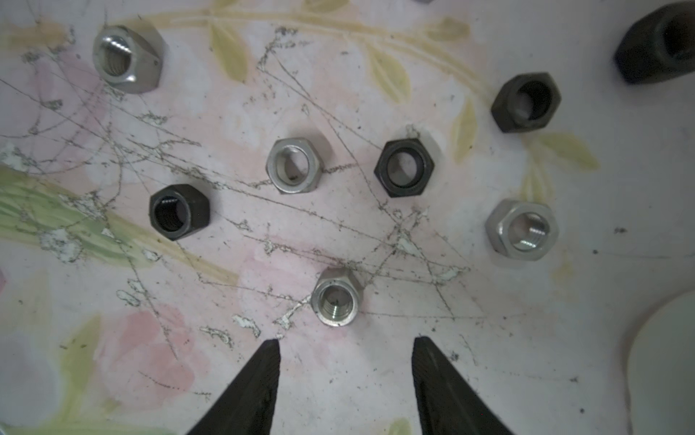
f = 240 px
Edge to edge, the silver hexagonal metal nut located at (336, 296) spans 2 cm.
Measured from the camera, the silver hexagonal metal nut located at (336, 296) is 13 cm away.
